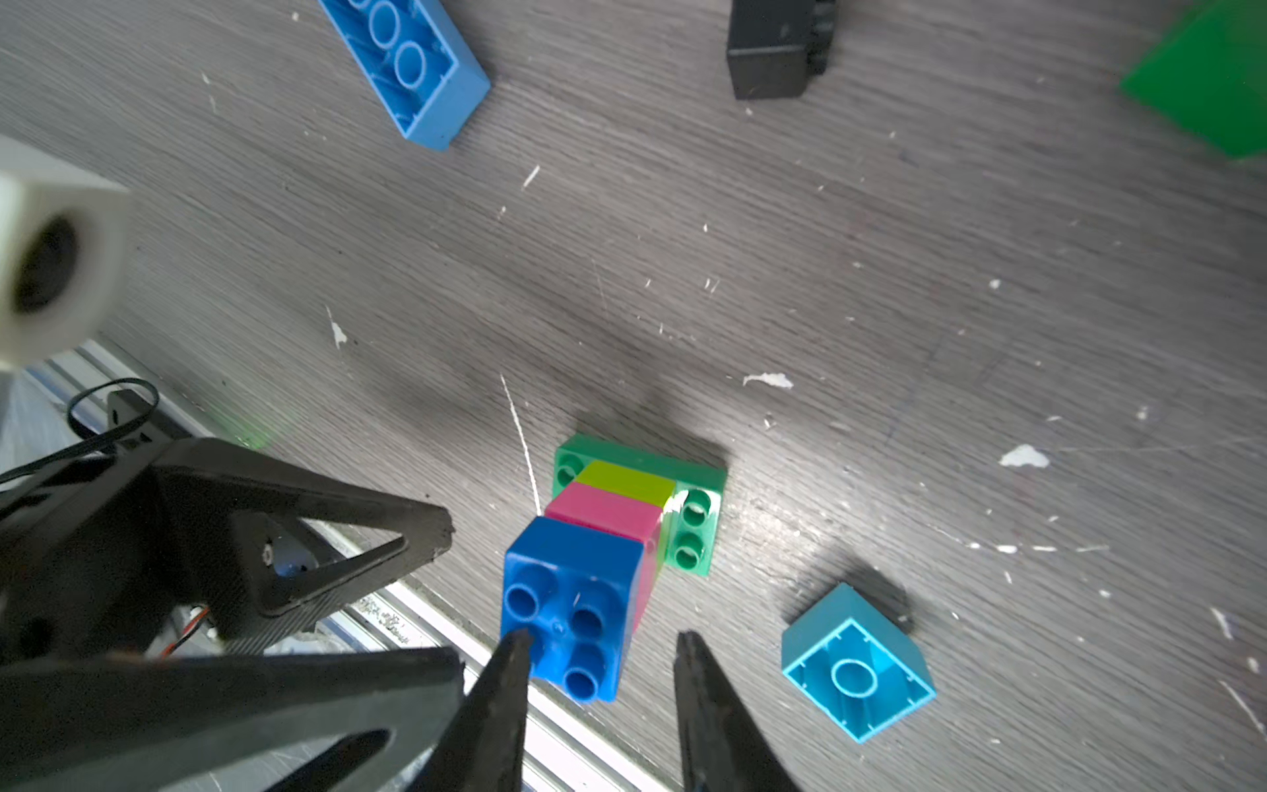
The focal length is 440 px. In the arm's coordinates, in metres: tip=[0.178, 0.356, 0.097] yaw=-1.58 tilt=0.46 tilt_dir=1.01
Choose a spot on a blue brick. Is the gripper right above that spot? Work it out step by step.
Blue brick: at (572, 593)
Where the gripper would land: (641, 599)
Error right in the picture ≈ -0.016 m
Error up in the picture ≈ 0.002 m
Picture right, in the arm's axes = (cos(yaw), sin(yaw)) = (cos(-1.58), sin(-1.58)) = (-0.009, -1.000)
Picture up, in the arm's axes = (-sin(yaw), cos(yaw)) = (1.000, -0.009)
Move = error right × picture right + error up × picture up = -0.016 × (-0.009, -1.000) + 0.002 × (1.000, -0.009) = (0.002, 0.016) m
Goal = tip + move = (0.178, 0.356) + (0.002, 0.016) = (0.180, 0.372) m
Distance to move = √(0.002² + 0.016²) = 0.016 m
Lined up (within 0.02 m)? 0.016 < 0.02, so yes
